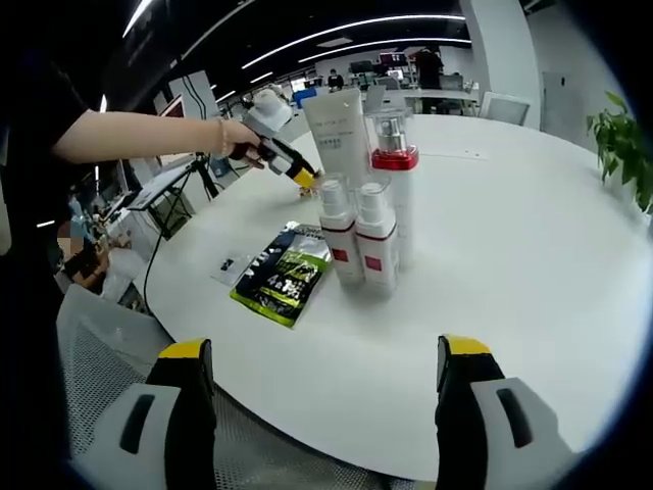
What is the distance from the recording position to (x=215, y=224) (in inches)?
18.11

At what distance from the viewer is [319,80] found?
13.842 ft

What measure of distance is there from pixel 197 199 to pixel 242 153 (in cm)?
198.6

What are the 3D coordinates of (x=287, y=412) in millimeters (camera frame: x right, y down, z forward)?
(-32, 147, 146)

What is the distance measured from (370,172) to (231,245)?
0.960ft

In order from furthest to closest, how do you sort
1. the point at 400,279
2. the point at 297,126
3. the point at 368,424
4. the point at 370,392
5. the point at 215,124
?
the point at 297,126 > the point at 215,124 > the point at 400,279 > the point at 370,392 > the point at 368,424

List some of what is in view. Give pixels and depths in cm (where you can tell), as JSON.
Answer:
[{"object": "mesh chair", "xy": [102, 346]}, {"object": "tall white tube", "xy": [340, 128], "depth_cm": 16.7}, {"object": "black-and-green sachet", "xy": [284, 274], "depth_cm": 27.3}, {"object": "red band", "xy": [395, 155]}, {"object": "small white packet", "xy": [231, 267], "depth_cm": 31.9}]

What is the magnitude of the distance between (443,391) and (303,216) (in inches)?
13.27

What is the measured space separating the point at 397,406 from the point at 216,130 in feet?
1.370

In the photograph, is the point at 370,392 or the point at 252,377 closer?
the point at 370,392

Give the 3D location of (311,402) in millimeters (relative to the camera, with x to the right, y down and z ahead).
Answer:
(-11, 136, 150)

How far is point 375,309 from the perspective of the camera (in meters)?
0.206

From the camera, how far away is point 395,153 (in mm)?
158

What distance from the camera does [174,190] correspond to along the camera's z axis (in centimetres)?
81.9

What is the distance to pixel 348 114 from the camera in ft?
0.510

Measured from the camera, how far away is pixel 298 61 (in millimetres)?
3838

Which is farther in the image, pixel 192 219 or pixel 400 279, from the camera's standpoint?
pixel 192 219

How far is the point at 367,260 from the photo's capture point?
0.184m
